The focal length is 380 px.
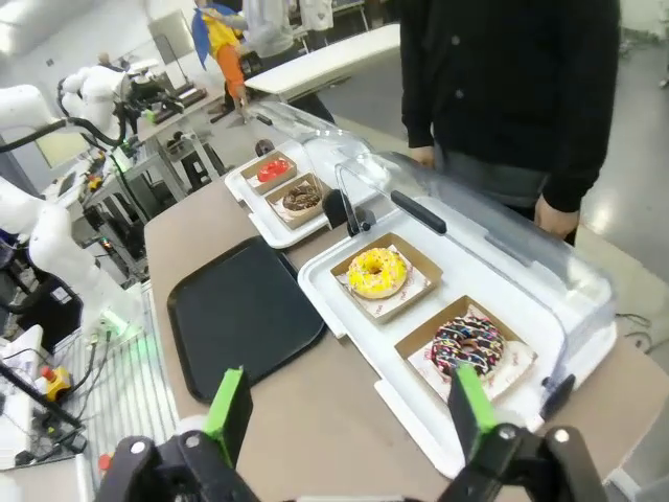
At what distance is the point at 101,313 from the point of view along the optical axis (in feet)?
2.857

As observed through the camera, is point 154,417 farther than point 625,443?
Yes

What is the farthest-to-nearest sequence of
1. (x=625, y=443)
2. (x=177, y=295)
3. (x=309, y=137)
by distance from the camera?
1. (x=177, y=295)
2. (x=309, y=137)
3. (x=625, y=443)

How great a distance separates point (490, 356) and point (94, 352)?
3.307 ft

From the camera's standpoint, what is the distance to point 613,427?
1.077 ft

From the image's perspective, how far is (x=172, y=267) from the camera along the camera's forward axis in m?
0.846

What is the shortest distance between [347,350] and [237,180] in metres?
0.660

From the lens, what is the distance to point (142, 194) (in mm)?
2235

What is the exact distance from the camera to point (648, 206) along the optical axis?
1.511m

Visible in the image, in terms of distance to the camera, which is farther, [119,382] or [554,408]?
[119,382]

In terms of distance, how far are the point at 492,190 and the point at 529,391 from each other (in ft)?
1.522

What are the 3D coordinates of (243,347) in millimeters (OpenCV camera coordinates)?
(-154, 149, 606)

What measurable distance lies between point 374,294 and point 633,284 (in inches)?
55.22

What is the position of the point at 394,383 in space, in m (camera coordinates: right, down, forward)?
(0.077, 0.162, 0.468)

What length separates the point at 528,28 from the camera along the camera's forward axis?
16.06 inches

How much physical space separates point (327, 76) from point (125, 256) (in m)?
1.672

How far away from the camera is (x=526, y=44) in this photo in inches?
16.87

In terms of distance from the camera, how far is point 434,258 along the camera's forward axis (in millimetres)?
612

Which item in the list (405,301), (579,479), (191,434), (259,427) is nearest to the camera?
(579,479)

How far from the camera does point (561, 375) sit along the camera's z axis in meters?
0.344

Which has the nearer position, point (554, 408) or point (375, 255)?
point (554, 408)

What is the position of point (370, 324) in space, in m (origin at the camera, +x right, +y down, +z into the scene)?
(0.053, 0.099, 0.557)

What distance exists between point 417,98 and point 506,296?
0.449 m
